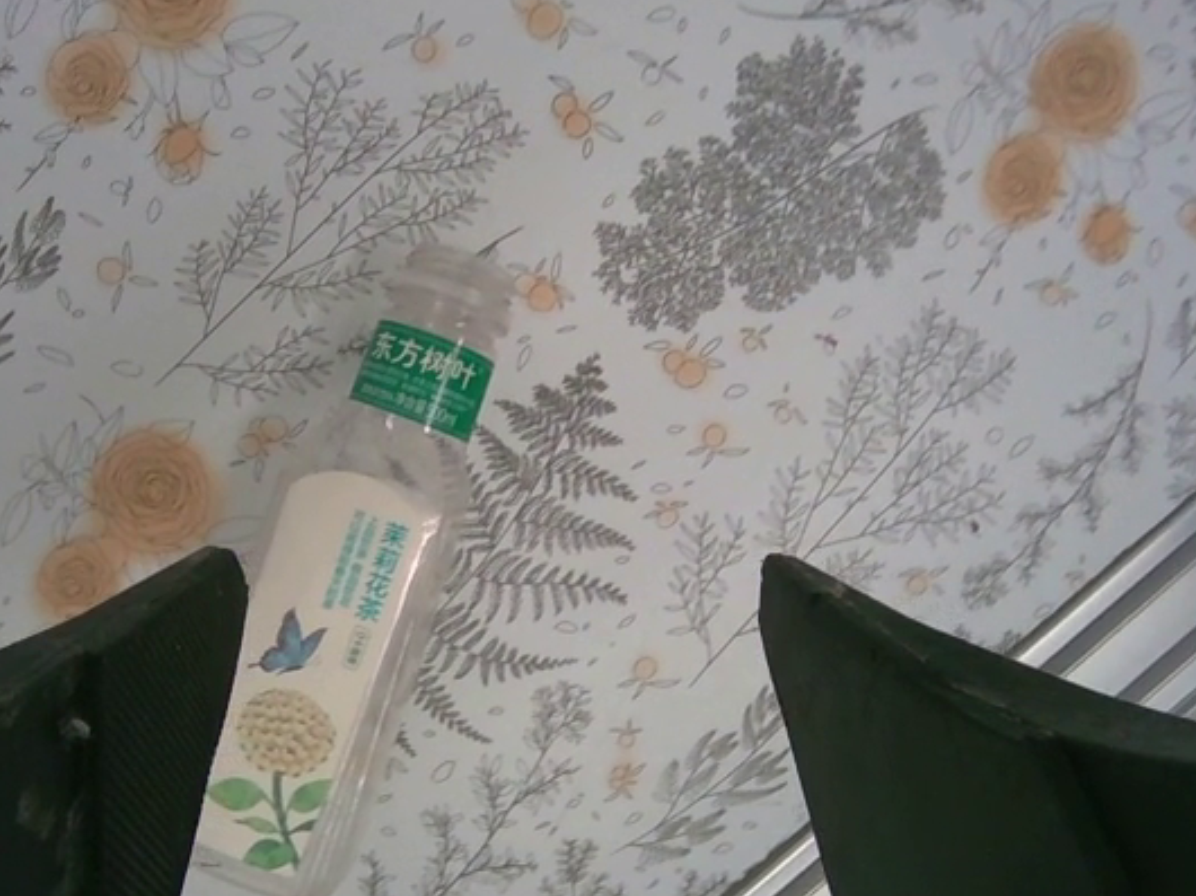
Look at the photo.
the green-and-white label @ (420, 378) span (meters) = 0.038
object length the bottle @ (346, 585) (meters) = 0.202
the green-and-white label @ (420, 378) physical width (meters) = 0.027
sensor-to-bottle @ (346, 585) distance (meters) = 0.256
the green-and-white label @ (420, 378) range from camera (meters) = 0.269
